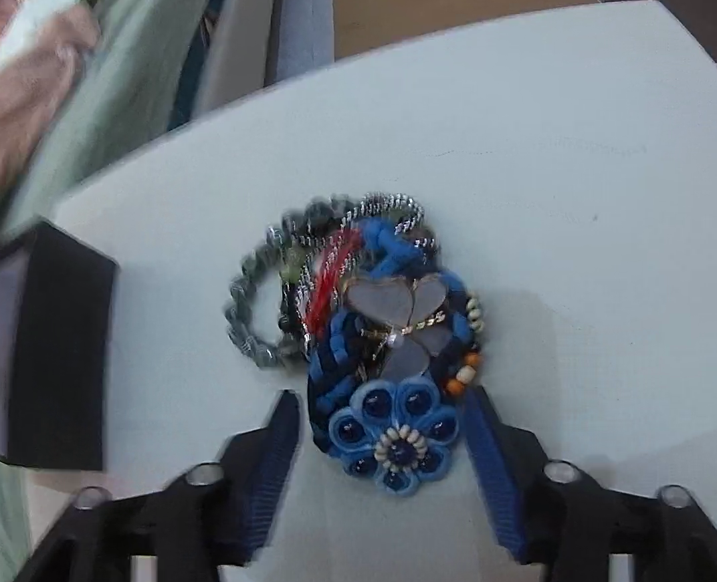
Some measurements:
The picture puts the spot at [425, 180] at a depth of 15.7 centimetres.
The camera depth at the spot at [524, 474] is 7.4 centimetres.
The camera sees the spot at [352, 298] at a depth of 11.9 centimetres.
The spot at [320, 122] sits 18.8 centimetres from the camera.
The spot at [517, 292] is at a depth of 13.1 centimetres.
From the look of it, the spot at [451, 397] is 12.1 centimetres from the camera.
